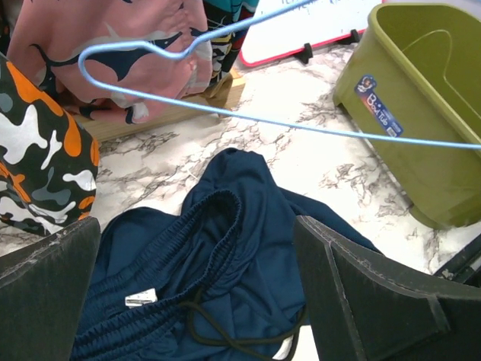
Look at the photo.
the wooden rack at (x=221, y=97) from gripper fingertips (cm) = 36
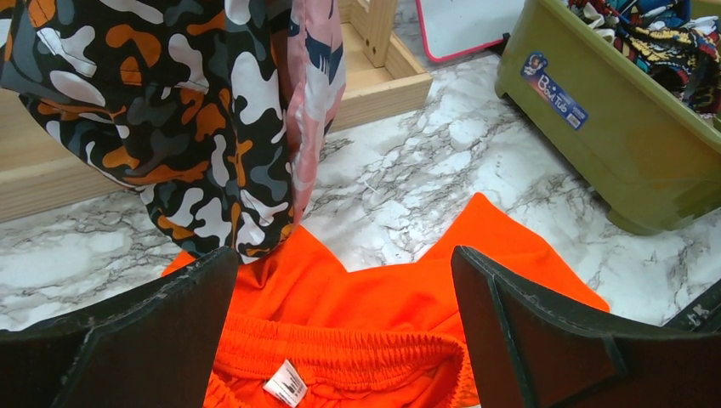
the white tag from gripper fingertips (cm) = 21
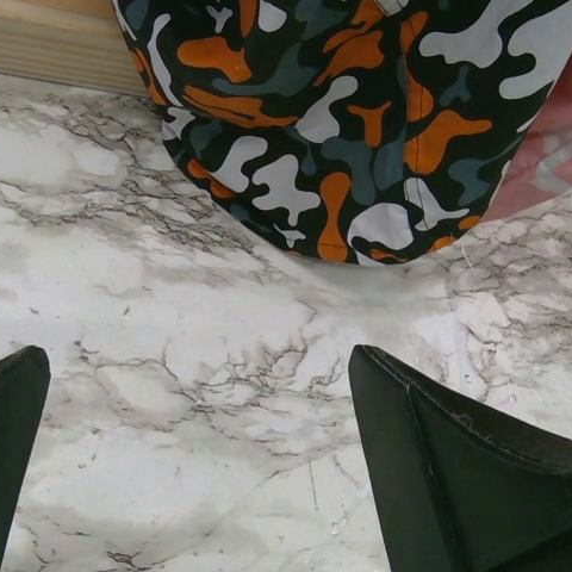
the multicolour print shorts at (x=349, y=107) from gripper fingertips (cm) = 20
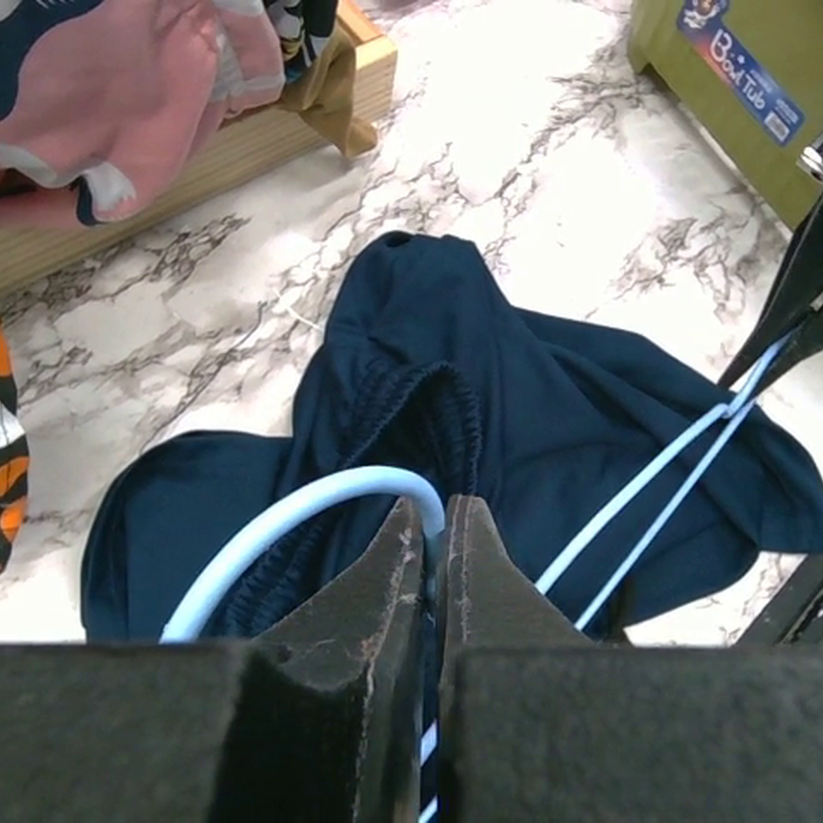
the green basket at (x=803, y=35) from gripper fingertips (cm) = 43
